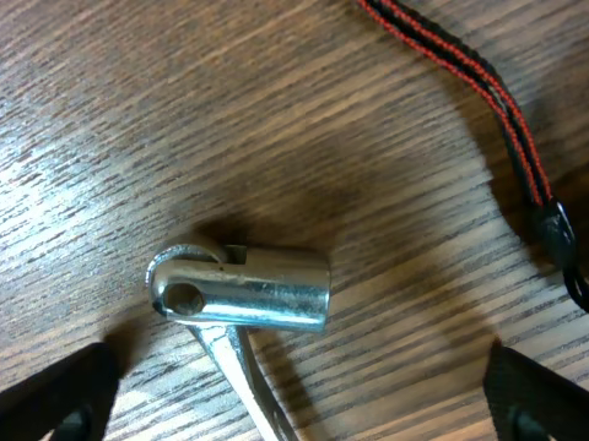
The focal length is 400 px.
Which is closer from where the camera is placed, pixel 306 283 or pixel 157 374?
pixel 306 283

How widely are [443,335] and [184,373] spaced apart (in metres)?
0.063

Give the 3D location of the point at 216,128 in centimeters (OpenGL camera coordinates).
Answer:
(-1.5, 1.8, -7.8)

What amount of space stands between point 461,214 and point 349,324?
35 millimetres

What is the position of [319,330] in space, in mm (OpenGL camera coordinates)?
(5, -22, -79)

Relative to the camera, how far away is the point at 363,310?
0.091 metres

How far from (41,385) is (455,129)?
9.0 cm

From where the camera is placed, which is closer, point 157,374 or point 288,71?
point 288,71

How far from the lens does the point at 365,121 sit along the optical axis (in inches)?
3.04

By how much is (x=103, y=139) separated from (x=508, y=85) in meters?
0.079

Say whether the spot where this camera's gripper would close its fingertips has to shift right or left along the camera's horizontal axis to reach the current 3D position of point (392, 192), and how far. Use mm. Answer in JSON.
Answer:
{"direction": "right", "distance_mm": 19}

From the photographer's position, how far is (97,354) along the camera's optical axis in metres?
0.088

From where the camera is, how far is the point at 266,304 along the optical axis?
0.245ft

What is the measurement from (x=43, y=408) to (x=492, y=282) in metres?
0.092

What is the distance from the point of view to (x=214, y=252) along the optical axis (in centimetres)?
7.6

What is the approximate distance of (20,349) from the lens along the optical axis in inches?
3.83

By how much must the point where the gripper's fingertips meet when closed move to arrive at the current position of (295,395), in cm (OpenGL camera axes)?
(-0.1, -0.9, -0.5)

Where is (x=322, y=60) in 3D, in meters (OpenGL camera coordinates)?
(0.005, 0.030, -0.074)

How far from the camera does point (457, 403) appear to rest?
100 millimetres

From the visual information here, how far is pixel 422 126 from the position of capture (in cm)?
7.7

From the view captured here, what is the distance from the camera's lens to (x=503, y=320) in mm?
91

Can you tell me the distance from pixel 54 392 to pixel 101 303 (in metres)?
0.023

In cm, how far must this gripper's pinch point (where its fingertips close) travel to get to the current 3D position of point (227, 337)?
2.2

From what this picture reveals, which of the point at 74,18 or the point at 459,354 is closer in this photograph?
the point at 74,18
